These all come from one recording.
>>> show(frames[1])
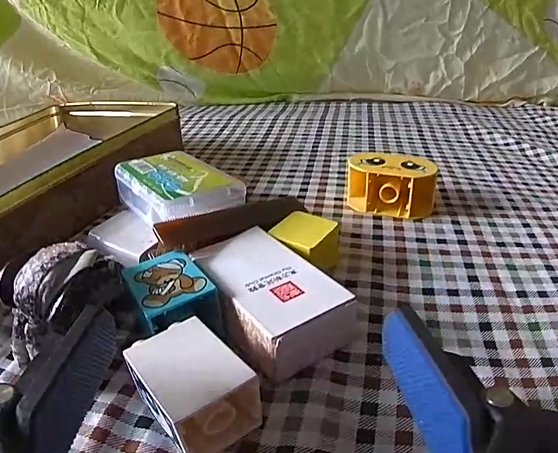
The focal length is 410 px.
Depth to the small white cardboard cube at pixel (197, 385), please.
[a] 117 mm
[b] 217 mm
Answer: a
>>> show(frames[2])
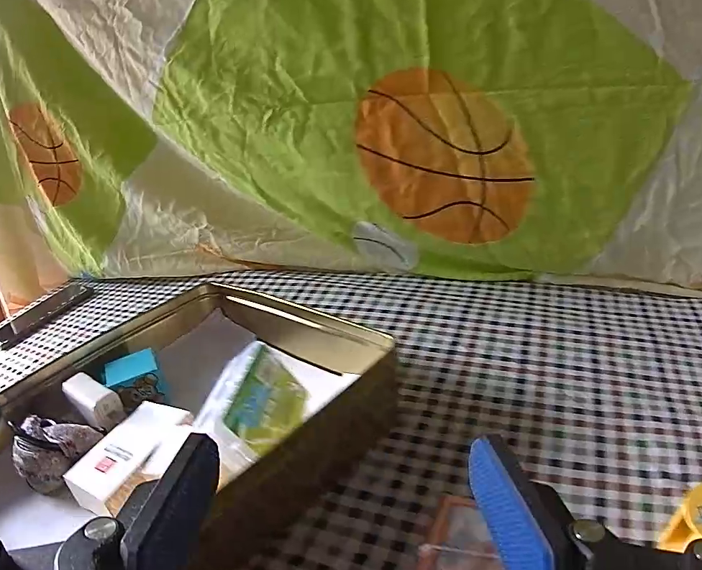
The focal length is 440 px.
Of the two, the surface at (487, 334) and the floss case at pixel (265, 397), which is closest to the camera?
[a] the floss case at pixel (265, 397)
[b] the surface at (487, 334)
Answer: a
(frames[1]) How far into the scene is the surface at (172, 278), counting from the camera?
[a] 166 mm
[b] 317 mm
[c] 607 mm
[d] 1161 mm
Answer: a
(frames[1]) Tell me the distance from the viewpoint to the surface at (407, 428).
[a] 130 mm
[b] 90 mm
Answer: a
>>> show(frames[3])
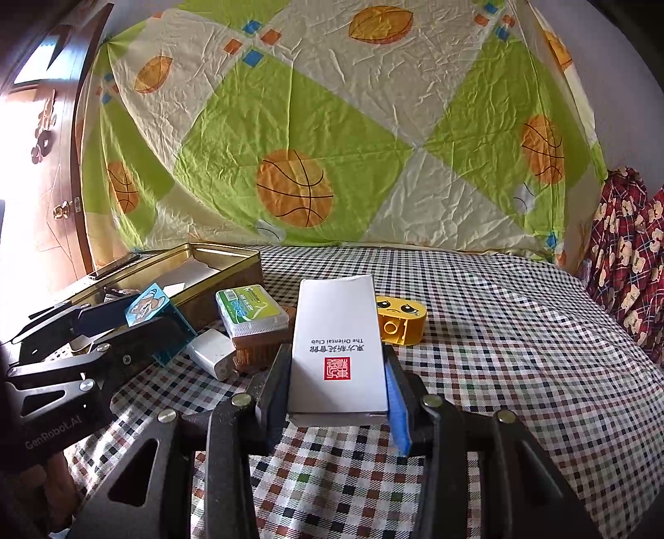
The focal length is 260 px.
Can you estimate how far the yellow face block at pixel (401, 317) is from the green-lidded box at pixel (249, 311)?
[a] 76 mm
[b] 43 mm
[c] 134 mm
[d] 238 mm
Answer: c
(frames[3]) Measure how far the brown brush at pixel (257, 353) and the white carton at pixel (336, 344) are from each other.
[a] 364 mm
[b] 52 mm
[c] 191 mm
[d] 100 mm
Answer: d
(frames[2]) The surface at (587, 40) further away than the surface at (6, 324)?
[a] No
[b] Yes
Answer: a
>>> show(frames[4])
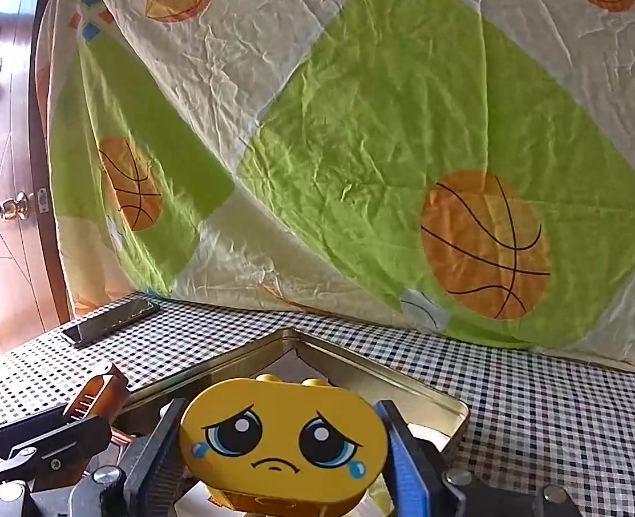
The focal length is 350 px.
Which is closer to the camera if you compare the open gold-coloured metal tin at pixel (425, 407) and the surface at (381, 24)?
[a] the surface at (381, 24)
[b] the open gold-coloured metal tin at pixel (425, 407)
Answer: b
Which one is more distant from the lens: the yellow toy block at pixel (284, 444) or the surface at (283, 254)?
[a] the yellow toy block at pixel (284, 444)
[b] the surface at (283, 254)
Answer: b
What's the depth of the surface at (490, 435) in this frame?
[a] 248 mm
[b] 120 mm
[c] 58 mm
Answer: a
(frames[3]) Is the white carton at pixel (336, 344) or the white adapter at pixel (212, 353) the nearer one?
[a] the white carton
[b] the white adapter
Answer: a
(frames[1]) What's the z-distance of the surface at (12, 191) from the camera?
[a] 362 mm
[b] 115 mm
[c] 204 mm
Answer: c
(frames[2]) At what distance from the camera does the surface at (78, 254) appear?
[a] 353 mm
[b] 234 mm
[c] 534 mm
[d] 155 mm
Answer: c
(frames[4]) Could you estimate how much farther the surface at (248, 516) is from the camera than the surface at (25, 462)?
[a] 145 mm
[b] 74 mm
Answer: b
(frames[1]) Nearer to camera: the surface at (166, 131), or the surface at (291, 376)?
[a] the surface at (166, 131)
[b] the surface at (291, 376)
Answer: b
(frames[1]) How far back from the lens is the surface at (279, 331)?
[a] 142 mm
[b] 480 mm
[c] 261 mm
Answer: a
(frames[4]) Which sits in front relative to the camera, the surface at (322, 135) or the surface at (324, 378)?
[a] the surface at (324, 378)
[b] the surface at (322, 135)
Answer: a
